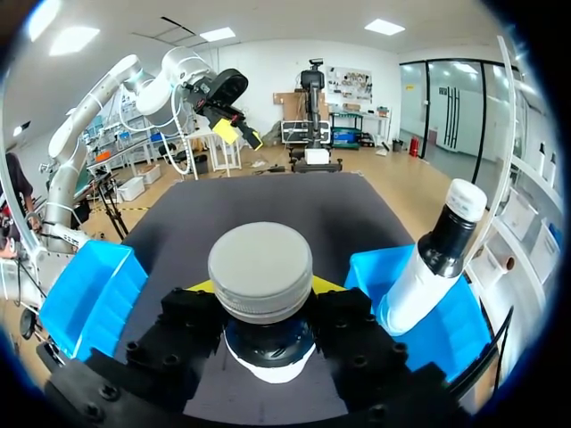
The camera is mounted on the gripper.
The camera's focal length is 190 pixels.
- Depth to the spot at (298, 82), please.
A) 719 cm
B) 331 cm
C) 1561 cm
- B) 331 cm
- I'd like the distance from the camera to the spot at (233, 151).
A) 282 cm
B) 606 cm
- A) 282 cm
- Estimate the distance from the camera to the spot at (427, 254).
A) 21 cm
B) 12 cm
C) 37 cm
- B) 12 cm
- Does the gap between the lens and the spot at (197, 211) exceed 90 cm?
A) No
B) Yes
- A) No
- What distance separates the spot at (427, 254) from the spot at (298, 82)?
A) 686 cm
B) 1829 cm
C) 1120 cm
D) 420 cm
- D) 420 cm
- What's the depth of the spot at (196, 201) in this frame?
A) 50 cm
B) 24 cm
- A) 50 cm
